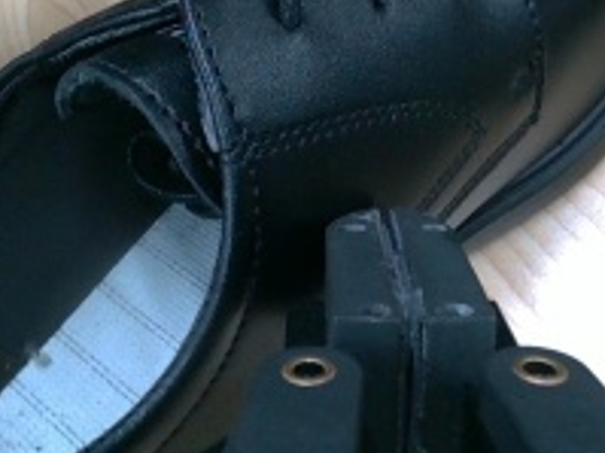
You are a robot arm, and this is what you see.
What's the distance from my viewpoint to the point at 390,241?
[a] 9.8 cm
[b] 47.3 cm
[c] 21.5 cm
a
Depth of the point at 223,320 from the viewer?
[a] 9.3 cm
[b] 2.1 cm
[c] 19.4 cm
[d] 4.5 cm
a
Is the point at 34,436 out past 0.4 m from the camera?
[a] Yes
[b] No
b
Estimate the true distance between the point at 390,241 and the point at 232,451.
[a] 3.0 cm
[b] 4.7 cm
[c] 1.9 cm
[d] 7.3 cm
b
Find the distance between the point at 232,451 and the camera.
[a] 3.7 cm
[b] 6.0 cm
b
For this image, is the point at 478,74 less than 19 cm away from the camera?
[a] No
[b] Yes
b
